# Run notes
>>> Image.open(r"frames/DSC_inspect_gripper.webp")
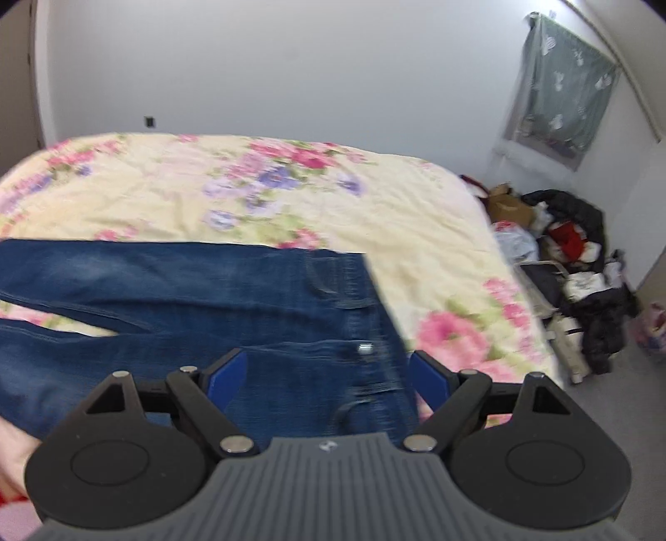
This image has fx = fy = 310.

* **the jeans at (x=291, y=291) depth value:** 49.6 centimeters
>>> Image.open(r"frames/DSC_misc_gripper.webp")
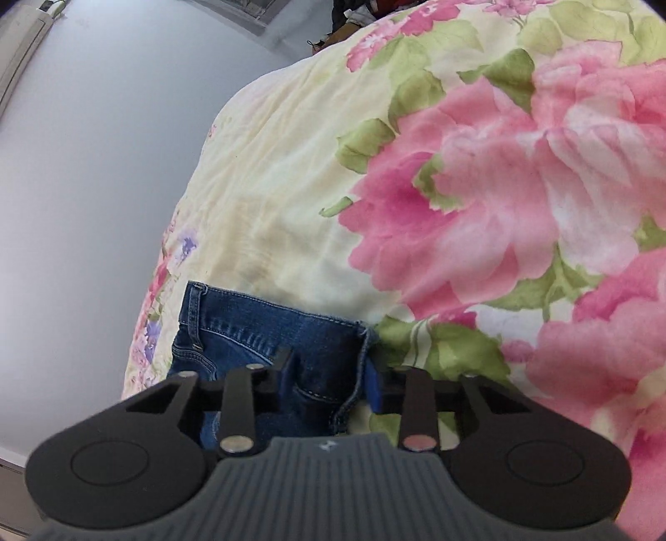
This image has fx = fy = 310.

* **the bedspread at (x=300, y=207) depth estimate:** 22.0 centimeters
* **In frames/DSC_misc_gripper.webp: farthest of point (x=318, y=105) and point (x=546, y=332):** point (x=318, y=105)
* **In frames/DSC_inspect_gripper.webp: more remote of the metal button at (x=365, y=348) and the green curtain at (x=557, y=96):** the green curtain
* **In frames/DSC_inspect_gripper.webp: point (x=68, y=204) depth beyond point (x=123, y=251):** 8.4 centimeters
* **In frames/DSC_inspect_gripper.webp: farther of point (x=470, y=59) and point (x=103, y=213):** point (x=470, y=59)
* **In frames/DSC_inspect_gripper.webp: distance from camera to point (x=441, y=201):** 78.6 centimeters
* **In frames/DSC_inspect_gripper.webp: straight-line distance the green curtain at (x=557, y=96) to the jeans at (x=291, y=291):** 229.6 centimeters
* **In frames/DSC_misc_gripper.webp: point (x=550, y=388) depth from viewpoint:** 8.1 centimeters
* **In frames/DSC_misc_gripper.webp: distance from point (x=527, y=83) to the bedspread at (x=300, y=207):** 17.0 centimeters
